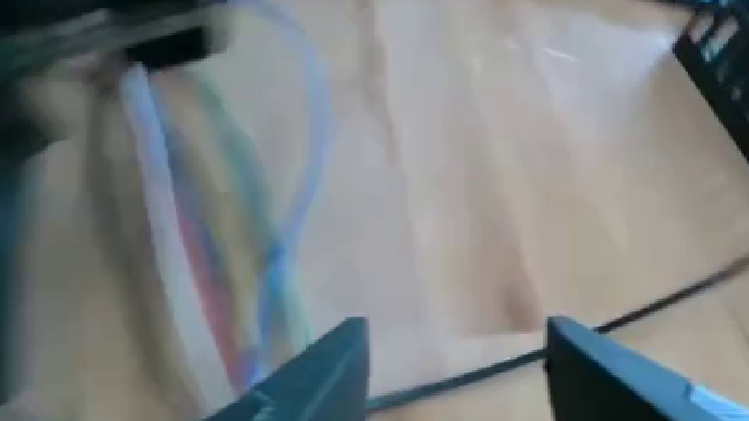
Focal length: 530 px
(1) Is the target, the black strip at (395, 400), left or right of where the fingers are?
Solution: left
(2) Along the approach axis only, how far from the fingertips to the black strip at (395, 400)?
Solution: around 5.1 centimetres
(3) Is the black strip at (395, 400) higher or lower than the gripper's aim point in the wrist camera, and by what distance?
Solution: down by 5.2 centimetres
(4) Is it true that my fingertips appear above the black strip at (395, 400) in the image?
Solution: yes
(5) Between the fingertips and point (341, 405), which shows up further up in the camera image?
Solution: the fingertips
